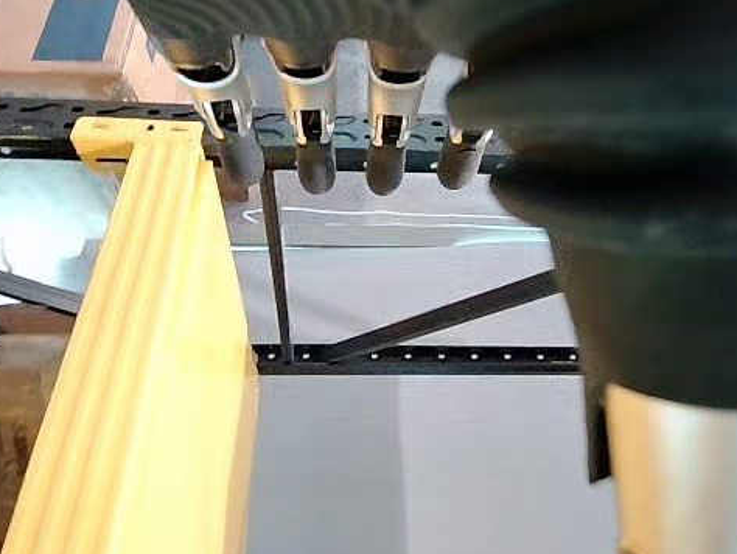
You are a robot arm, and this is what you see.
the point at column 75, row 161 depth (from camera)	38 cm
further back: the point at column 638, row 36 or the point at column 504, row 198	the point at column 504, row 198
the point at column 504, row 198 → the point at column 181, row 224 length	30 cm
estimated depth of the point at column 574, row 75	5 cm
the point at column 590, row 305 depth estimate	6 cm
